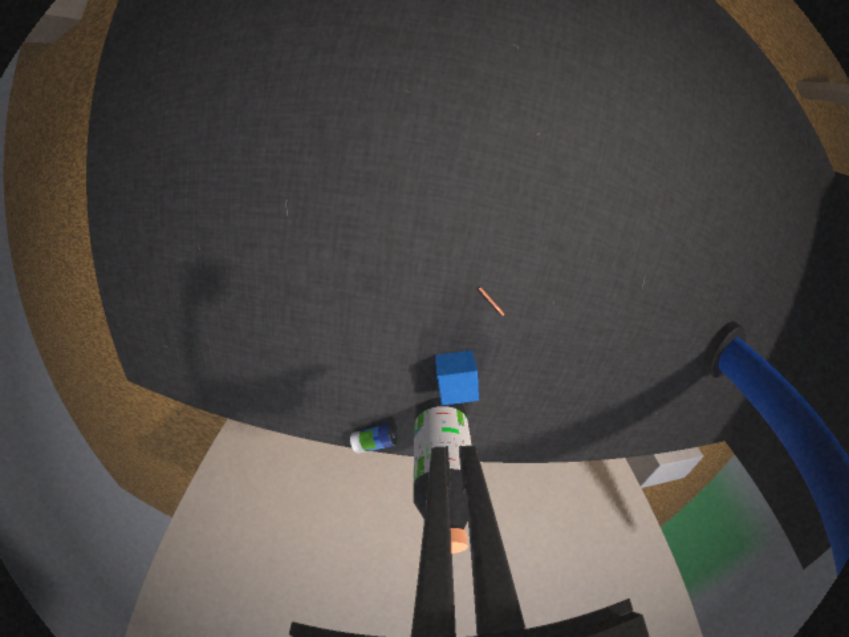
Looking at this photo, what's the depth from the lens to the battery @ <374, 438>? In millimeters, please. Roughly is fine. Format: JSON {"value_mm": 319}
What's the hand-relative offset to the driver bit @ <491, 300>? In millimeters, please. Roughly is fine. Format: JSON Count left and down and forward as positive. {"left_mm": -44, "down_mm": -19, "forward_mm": 147}
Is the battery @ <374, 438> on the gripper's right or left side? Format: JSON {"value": "left"}
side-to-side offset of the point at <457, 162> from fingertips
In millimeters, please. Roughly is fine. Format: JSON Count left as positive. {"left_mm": -10}
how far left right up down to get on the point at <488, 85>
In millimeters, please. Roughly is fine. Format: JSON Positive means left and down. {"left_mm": -35, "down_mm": -203}
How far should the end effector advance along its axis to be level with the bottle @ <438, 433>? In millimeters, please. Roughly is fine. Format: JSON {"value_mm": 100}
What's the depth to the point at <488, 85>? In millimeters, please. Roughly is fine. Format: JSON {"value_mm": 184}
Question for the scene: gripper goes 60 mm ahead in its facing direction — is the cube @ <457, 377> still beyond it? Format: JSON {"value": true}
